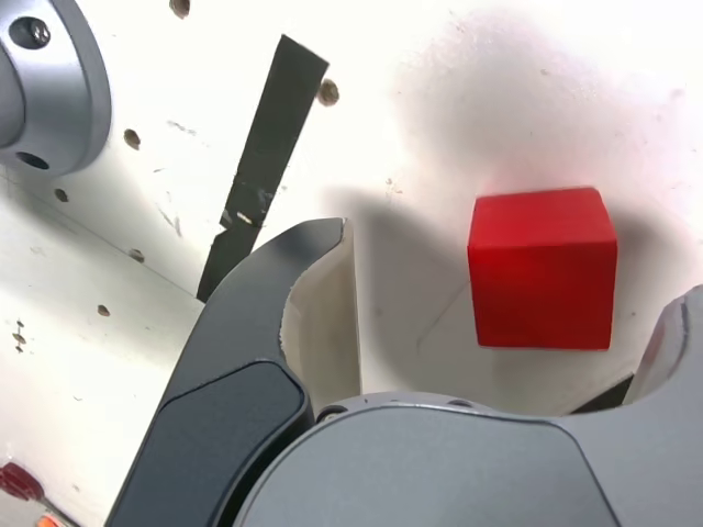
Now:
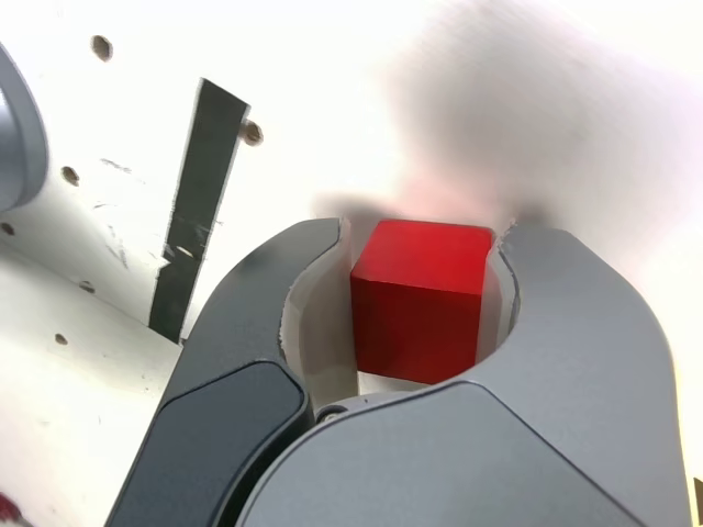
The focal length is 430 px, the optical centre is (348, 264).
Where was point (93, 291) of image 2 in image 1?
[143, 260]
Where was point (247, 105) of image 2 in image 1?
[327, 63]
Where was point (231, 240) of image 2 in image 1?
[294, 206]
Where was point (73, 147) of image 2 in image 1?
[138, 109]
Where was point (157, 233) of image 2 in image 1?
[217, 198]
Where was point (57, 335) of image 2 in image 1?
[100, 306]
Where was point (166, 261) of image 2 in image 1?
[222, 228]
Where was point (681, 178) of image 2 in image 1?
out of view
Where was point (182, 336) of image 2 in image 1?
hidden
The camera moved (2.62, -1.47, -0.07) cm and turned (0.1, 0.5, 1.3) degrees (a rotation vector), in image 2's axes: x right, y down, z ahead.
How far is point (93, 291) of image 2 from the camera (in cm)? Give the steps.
In image 1: (143, 260)
Lens distortion: small
Corrected for the turn = (143, 260) rotated by (-0.1, -0.5, -1.3) degrees = (138, 265)
Parallax in x = 138 - 93 = 45 px
Pixels from centre = 138 - 348 = -210 px
Depth = (focal length * move right - pixels from centre * move ahead) / parallax = (430 * 2.62 - (-210) * (-0.07)) / 45 = (1126.6 - 14.7) / 45 = 1111.9 / 45 = 24.7 cm
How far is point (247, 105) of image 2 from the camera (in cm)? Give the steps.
In image 1: (327, 63)
Lens distortion: small
Corrected for the turn = (327, 63) rotated by (-0.1, -0.5, -1.3) degrees = (319, 64)
Parallax in x = 319 - 247 = 72 px
Pixels from centre = 319 - 348 = -29 px
Depth = (focal length * move right - pixels from centre * move ahead) / parallax = (430 * 2.62 - (-29) * (-0.07)) / 72 = (1126.6 - 2.03) / 72 = 1124.57 / 72 = 15.6 cm
